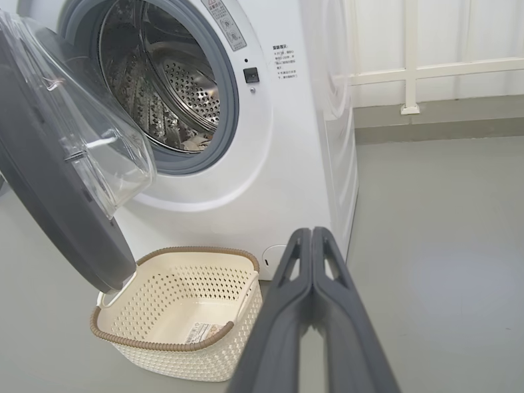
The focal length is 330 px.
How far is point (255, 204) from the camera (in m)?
0.587
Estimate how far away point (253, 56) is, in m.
0.462
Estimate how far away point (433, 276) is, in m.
0.649
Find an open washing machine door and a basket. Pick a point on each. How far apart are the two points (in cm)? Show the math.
Open washing machine door: pixel (42, 164), depth: about 24.6 cm
Basket: pixel (189, 363), depth: about 47.2 cm
Difference in the image plane: about 27.8 cm
Depth difference = 47.2 - 24.6 = 22.6 cm
Straight-line distance = sqrt(difference in the image plane^2 + depth difference^2) = sqrt(27.8^2 + 22.6^2) = 35.8 cm
